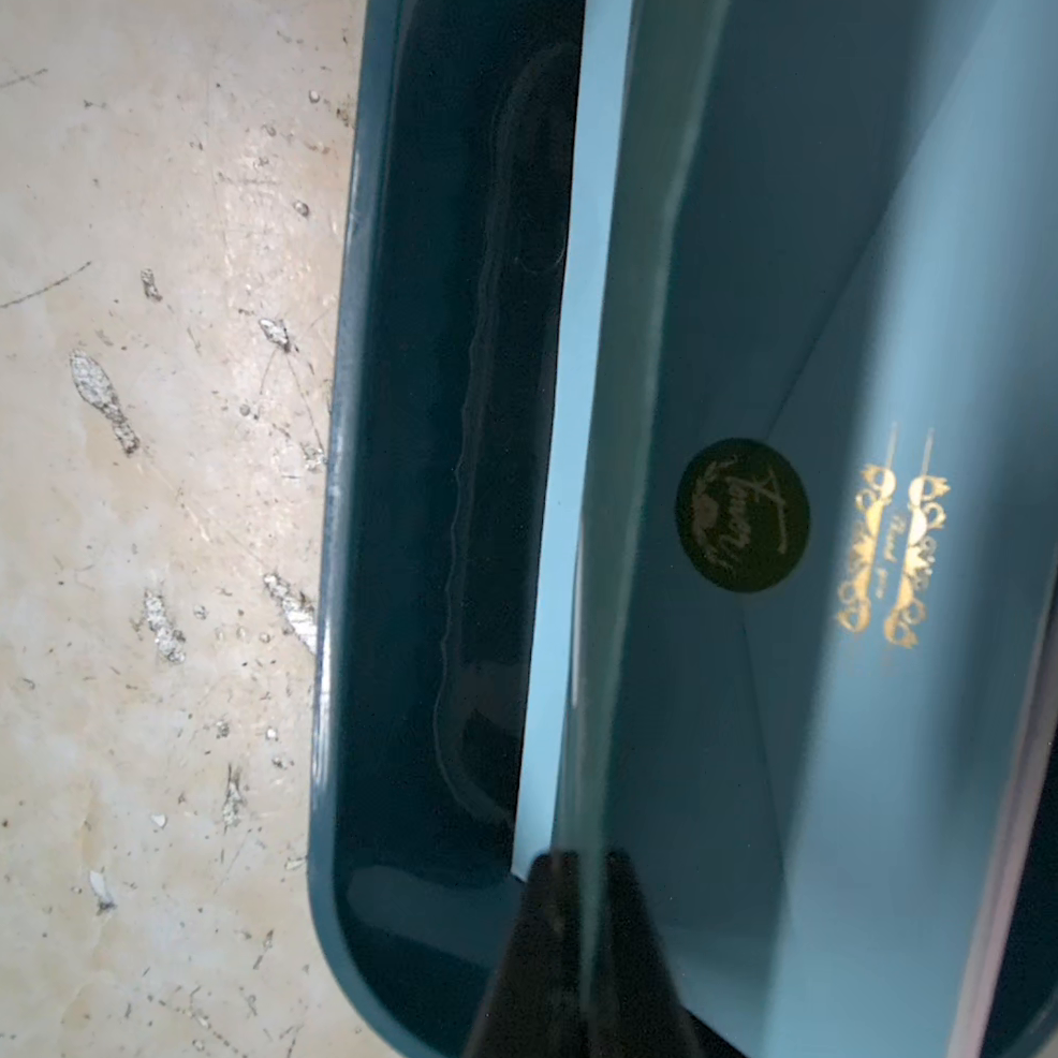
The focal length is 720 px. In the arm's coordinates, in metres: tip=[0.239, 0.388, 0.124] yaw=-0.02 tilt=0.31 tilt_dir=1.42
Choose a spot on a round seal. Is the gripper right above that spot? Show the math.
Round seal: at (760, 547)
Where the gripper would land: (543, 642)
Gap right in the image ~ 0.041 m
Gap up in the image ~ 0.032 m
Image right, in the arm's axes = (cos(yaw), sin(yaw)) = (cos(-0.02), sin(-0.02)) = (1.000, -0.020)
Image up, in the arm's axes = (-sin(yaw), cos(yaw)) = (0.020, 1.000)
Move = gap right * image right + gap up * image up = 0.041 * (1.000, -0.020) + 0.032 * (0.020, 1.000) = (0.042, 0.031) m
Target = tip + move = (0.239, 0.388) + (0.042, 0.031) = (0.281, 0.419) m
Distance to move = sqrt(0.042**2 + 0.031**2) = 0.052 m
Lined up (within 0.02 m)? 0.052 >= 0.02, so no
